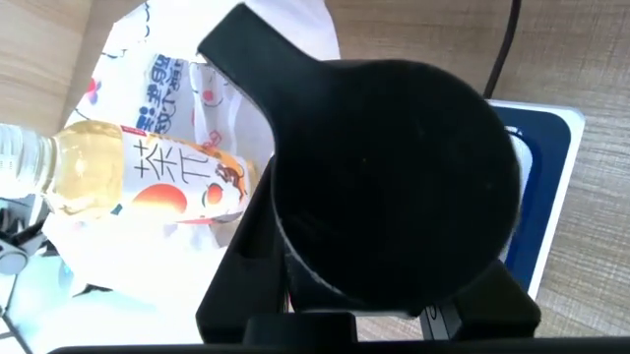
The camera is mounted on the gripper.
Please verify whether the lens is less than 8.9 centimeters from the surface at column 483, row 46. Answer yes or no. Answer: No.
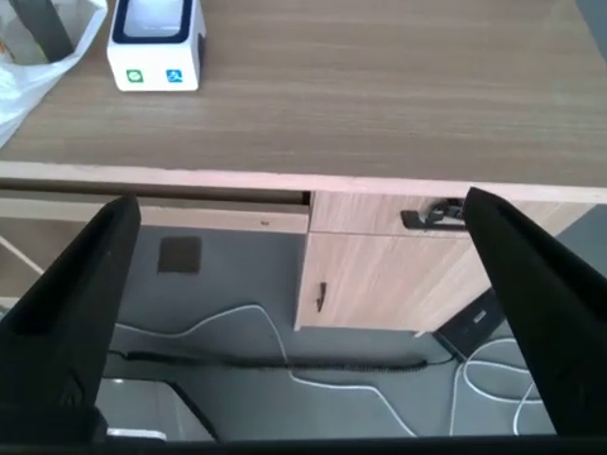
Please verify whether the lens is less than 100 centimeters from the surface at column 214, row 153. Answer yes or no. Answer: Yes.
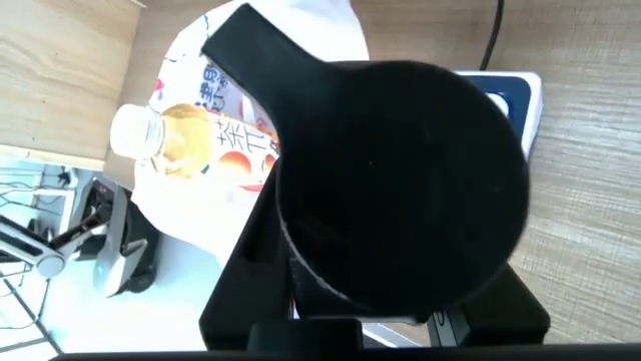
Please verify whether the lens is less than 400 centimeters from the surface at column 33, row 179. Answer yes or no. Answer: Yes.
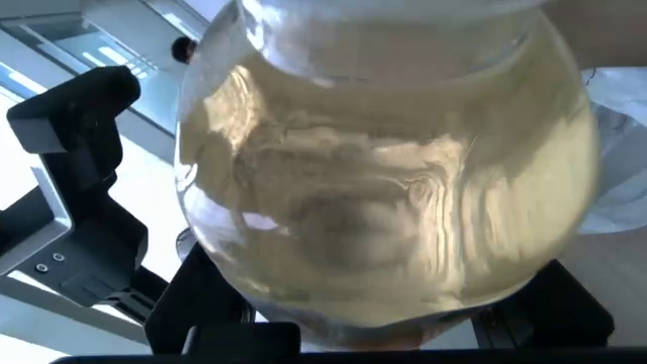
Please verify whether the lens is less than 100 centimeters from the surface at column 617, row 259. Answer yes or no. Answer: Yes.
